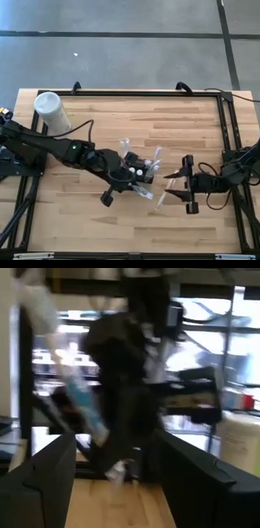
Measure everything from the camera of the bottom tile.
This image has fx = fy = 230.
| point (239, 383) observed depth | 390 centimeters |
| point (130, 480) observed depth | 67 centimeters |
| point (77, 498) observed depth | 56 centimeters |
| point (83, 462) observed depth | 71 centimeters |
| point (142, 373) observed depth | 23 centimeters |
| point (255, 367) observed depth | 389 centimeters |
